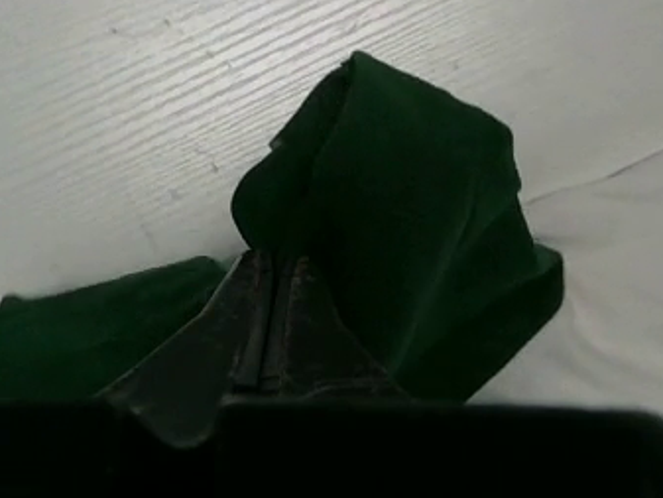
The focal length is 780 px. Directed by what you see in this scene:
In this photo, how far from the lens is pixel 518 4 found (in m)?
0.271

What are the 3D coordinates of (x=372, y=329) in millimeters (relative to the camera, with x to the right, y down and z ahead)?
(9, 17, 164)

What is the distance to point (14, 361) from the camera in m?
0.264

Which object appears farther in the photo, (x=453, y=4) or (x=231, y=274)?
(x=453, y=4)

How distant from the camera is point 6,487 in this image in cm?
3.3

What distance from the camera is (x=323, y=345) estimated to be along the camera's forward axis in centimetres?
9.9

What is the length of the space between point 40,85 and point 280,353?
20.8 cm

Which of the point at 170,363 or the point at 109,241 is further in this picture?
the point at 109,241

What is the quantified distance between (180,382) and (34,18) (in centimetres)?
22.0

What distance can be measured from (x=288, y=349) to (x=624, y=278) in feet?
0.709

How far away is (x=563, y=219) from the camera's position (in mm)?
279

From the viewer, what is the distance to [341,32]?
0.269m

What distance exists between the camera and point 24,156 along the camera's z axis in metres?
0.269

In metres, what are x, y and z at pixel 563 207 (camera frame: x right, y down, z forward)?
(0.083, -0.015, 0.279)

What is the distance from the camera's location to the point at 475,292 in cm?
26.6

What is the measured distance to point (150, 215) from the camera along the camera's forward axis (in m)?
0.273

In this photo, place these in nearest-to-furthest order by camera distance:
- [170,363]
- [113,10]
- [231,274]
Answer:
[170,363]
[231,274]
[113,10]

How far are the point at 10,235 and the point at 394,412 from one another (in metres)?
0.264

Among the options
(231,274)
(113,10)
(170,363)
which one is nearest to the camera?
(170,363)

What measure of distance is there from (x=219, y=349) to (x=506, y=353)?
194 mm

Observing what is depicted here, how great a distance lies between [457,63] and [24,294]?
0.175 m

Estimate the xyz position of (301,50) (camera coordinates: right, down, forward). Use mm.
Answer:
(-11, -70, 269)
